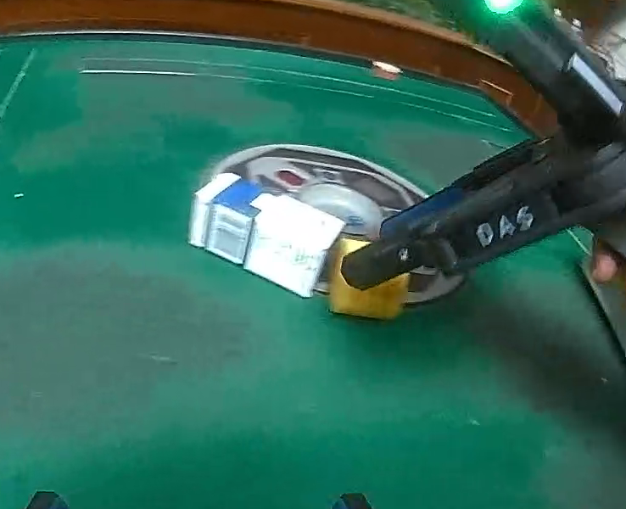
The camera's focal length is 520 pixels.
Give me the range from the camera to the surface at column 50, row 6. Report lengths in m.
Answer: 0.999
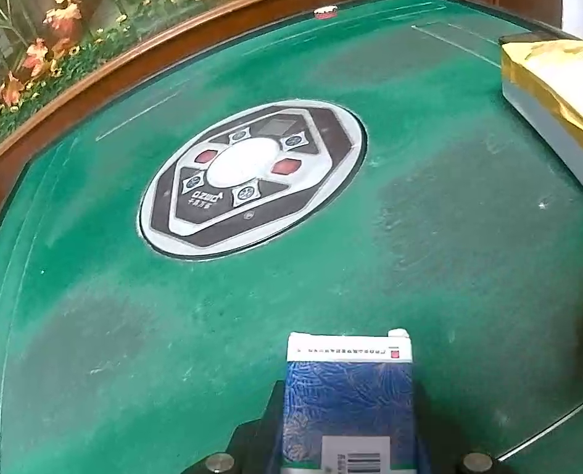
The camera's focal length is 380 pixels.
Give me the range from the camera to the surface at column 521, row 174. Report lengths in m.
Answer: 0.201
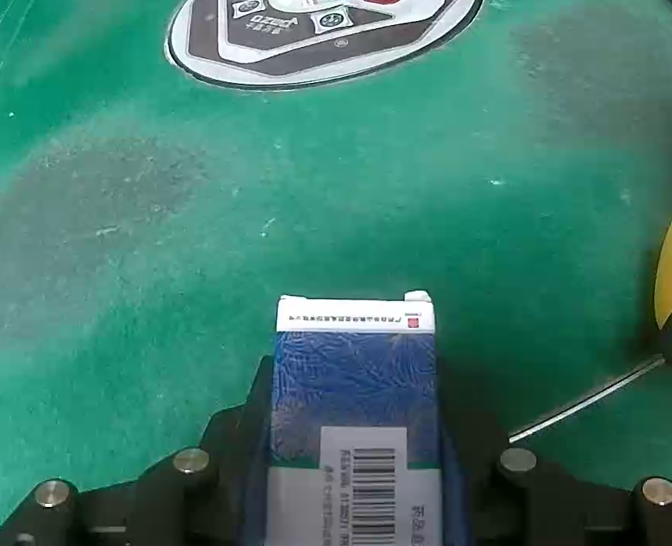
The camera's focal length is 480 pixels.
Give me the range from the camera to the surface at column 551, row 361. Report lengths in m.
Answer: 0.126
